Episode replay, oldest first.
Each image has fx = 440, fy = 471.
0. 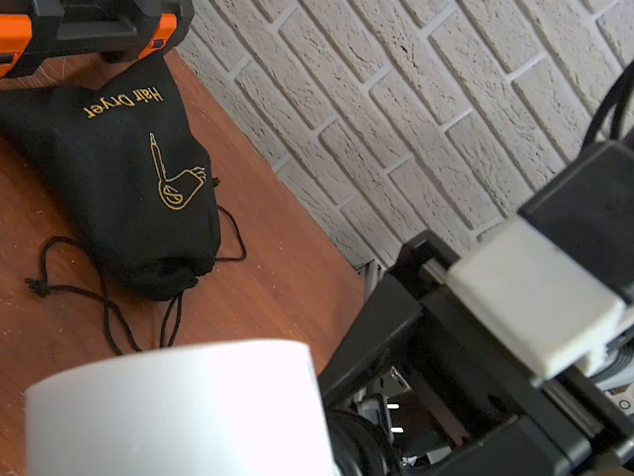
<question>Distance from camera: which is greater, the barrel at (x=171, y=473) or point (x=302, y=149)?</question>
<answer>Point (x=302, y=149).</answer>
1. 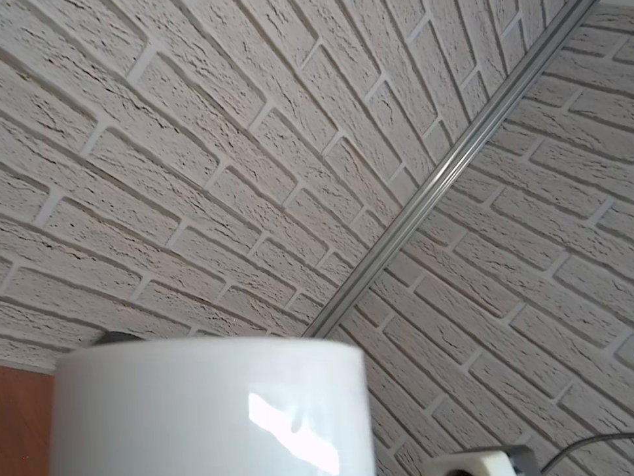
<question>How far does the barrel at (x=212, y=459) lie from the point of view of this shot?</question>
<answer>About 6.2 cm.</answer>
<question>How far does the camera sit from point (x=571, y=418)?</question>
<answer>About 71.9 cm.</answer>
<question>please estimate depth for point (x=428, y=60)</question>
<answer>About 77.1 cm.</answer>
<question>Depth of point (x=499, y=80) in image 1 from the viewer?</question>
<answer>About 94.6 cm.</answer>
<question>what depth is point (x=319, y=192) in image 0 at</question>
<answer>About 75.8 cm.</answer>
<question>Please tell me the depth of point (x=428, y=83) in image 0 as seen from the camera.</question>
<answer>About 67.0 cm.</answer>
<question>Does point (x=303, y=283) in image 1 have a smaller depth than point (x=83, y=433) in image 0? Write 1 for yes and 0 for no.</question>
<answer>0</answer>
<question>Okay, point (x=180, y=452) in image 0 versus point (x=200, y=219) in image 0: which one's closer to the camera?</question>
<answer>Point (x=180, y=452) in image 0.</answer>
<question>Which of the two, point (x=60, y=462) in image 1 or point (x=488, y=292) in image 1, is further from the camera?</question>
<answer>Point (x=488, y=292) in image 1.</answer>
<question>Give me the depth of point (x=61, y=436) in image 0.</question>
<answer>About 6.5 cm.</answer>
